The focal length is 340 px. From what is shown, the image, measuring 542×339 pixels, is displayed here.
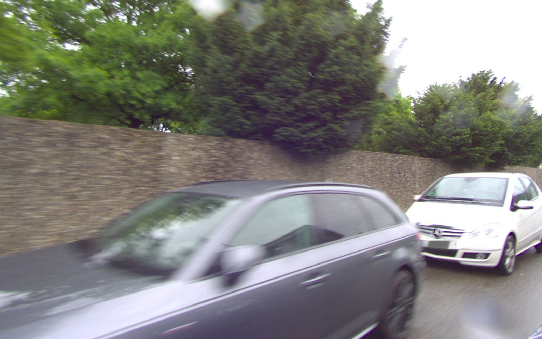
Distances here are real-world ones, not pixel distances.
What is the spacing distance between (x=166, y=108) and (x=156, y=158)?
638 centimetres

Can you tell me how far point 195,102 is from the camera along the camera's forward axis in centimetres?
819

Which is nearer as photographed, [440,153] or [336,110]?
[336,110]

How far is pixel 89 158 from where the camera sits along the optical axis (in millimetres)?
5225

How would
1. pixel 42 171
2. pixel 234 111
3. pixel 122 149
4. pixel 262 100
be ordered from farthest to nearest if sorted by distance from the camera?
1. pixel 234 111
2. pixel 262 100
3. pixel 122 149
4. pixel 42 171

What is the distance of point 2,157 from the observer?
14.6 ft

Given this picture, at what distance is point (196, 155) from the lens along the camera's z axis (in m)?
6.55

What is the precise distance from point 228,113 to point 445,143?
10.4m

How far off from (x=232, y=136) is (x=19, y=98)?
8.09m

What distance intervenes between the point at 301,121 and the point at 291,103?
2.35 feet

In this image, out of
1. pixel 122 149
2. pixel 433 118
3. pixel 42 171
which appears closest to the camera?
pixel 42 171

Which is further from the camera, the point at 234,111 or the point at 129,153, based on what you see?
the point at 234,111

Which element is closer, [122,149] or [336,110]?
[122,149]

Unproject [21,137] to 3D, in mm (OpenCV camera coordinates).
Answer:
(-3499, -429, 4641)

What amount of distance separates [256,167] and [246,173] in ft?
1.05

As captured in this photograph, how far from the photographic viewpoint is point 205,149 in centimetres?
669

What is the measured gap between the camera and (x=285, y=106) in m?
7.09

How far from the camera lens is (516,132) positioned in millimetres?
16780

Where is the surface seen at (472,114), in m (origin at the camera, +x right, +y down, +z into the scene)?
(8.48, -2.19, 14.60)

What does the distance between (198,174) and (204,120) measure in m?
1.67

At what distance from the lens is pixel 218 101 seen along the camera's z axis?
723cm

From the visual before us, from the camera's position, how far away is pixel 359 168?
10271 millimetres

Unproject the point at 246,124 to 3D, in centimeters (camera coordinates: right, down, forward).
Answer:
(-55, -95, 747)
